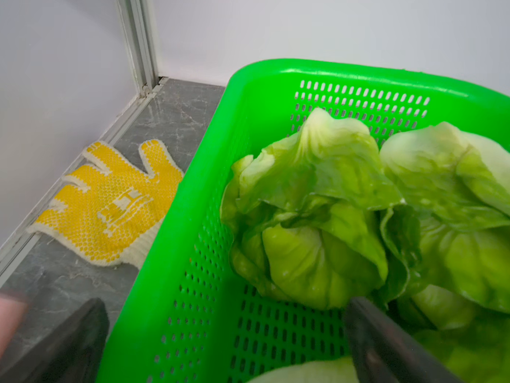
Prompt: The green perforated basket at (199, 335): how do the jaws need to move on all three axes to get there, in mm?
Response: 14 millimeters left, 70 millimeters down, 34 millimeters forward

